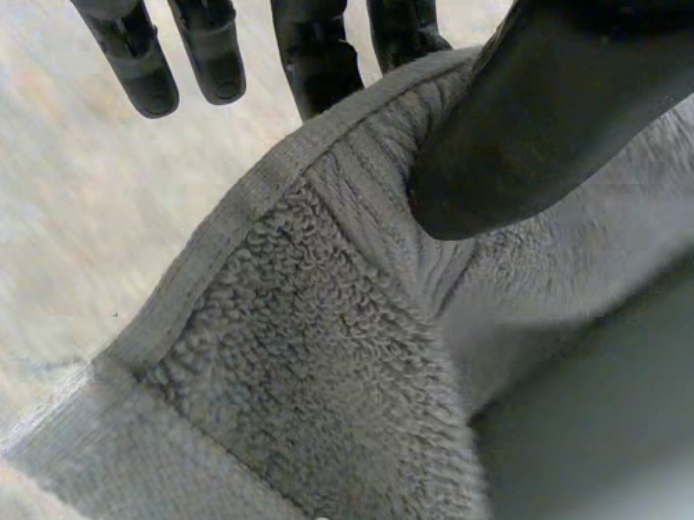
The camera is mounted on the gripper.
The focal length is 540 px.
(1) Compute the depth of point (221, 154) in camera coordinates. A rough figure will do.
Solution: 24 inches.
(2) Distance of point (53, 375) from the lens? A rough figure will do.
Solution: 22 inches.
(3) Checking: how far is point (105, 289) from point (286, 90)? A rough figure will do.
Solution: 11 inches.
